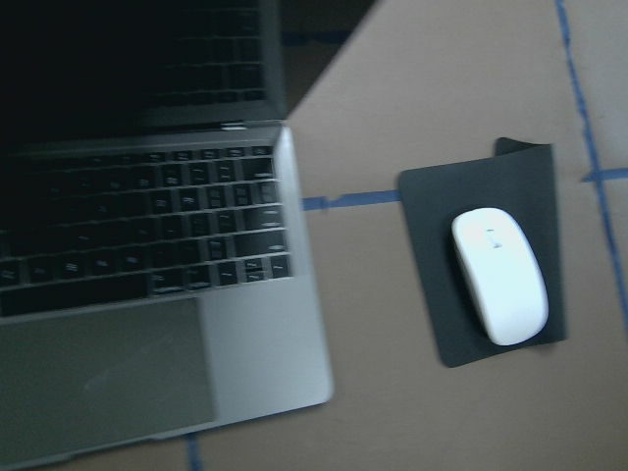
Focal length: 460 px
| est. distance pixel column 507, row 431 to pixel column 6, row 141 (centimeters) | 42.9 |
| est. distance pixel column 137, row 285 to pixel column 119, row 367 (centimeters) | 5.5 |
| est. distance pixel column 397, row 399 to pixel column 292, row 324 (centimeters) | 10.2 |
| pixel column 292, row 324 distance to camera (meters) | 0.335 |
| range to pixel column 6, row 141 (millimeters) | 301 |
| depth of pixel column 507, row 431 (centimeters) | 37.0 |
